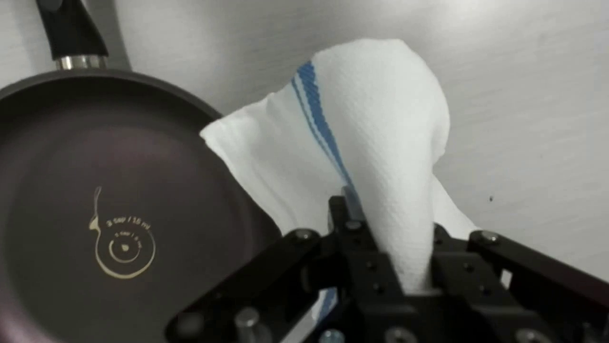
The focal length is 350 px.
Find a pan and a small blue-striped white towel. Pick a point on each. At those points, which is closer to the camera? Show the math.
Pan: at (134, 223), depth ≈ 34.6 cm
Small blue-striped white towel: at (349, 129), depth ≈ 13.1 cm
Compare the depths: 13.1 < 34.6
Closer to the camera: small blue-striped white towel
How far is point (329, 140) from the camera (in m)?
0.143
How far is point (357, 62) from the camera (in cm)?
13.4
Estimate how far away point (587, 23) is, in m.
0.358
